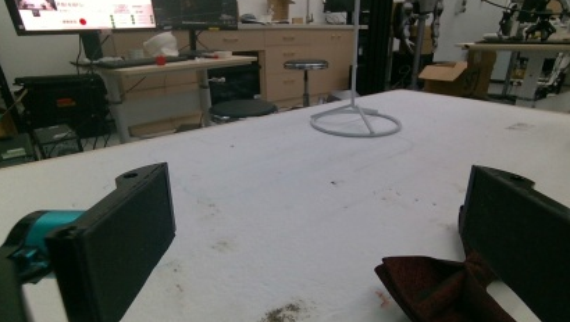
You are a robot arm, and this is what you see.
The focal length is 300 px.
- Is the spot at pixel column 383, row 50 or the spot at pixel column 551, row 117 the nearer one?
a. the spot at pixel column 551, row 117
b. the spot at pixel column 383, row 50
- a
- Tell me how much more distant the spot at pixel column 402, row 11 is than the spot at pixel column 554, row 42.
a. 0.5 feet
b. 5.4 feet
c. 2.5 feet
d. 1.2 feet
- b
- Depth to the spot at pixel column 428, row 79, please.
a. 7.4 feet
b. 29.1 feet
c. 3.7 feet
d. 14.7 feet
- a
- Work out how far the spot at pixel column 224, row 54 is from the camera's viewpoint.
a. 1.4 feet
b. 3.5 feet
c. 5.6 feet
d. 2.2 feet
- c
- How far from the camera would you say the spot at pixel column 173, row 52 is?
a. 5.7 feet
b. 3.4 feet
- a
